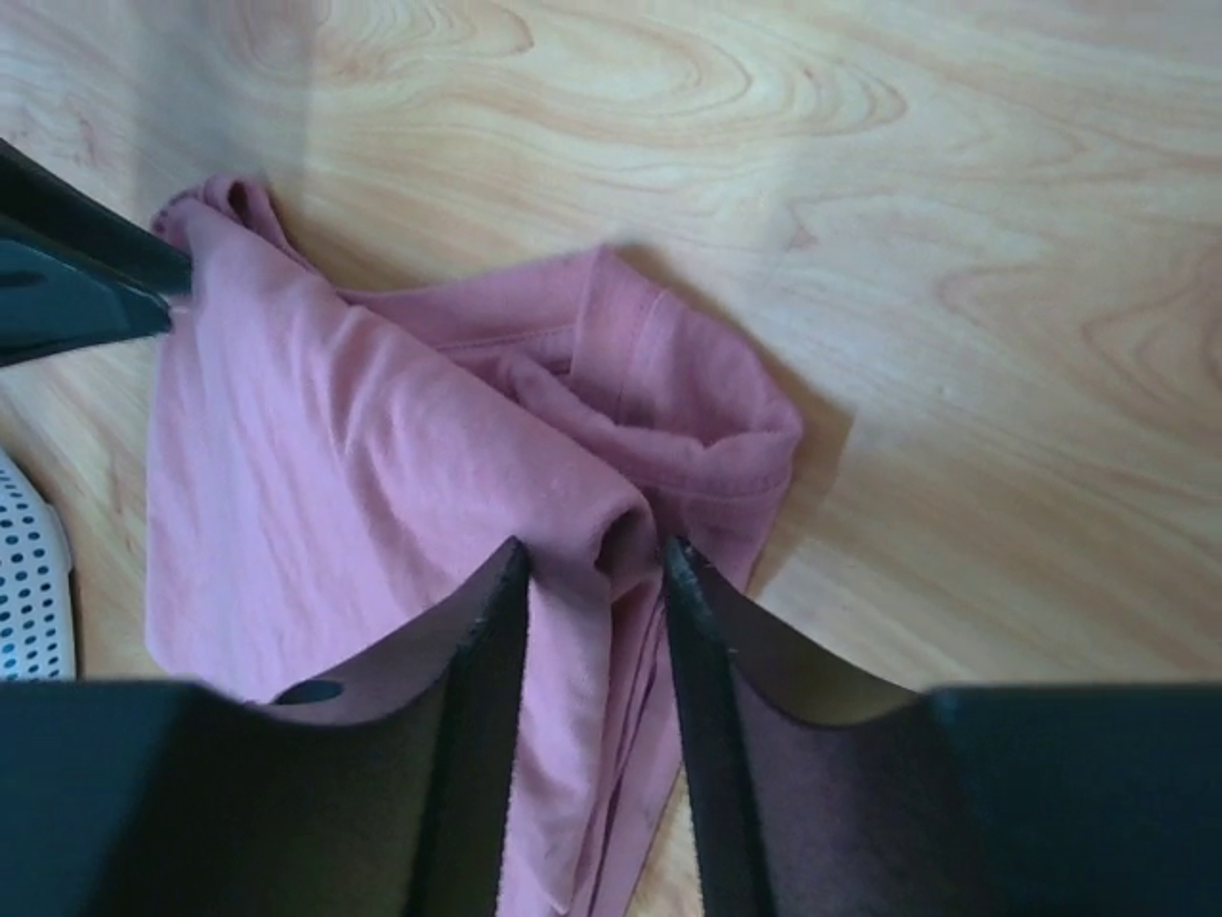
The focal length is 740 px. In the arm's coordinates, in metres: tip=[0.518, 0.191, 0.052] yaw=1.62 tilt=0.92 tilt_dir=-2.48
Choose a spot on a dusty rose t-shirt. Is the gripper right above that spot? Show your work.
Dusty rose t-shirt: at (350, 444)
Where the gripper would land: (597, 556)
Error right in the picture ≈ -0.067 m
Error up in the picture ≈ 0.019 m
Picture right, in the arm's axes = (cos(yaw), sin(yaw)) = (cos(1.62), sin(1.62)) = (-0.049, 0.999)
Picture up, in the arm's axes = (-sin(yaw), cos(yaw)) = (-0.999, -0.049)
Move = error right × picture right + error up × picture up = -0.067 × (-0.049, 0.999) + 0.019 × (-0.999, -0.049) = (-0.016, -0.068) m
New position = tip + move = (0.518, 0.191) + (-0.016, -0.068) = (0.502, 0.123) m
Distance to move = √((-0.016)² + (-0.068)²) = 0.070 m
Lined up (within 0.02 m)? 0.070 ≥ 0.02, so no
